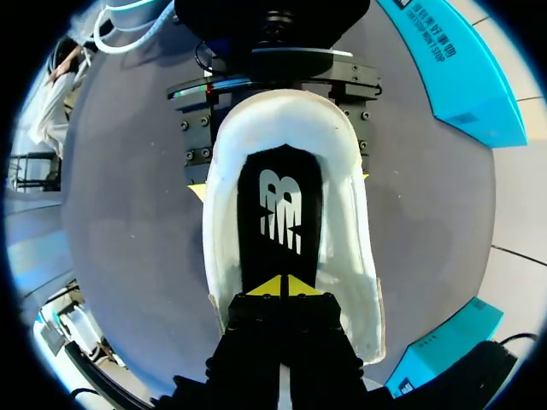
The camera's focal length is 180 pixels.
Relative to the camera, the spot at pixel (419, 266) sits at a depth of 7.5 inches.
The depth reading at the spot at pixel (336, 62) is 2.8 inches.
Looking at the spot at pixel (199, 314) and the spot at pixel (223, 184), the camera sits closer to the spot at pixel (223, 184).
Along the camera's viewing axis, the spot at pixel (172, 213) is 6.0 inches out.
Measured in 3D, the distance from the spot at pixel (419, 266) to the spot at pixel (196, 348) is 13.0 inches.
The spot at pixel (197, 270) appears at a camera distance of 6.3 inches.
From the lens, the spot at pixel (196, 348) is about 6.7 inches away.
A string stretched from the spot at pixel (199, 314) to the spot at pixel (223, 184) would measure 7.0 inches.
